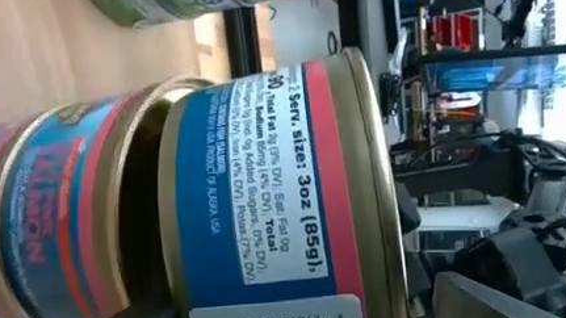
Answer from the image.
Prompt: Could you estimate how far the tin seen at [277, 197] is from the fingertips of the gripper? A rough figure will do. Say it as you would aloud.
Response: four centimetres

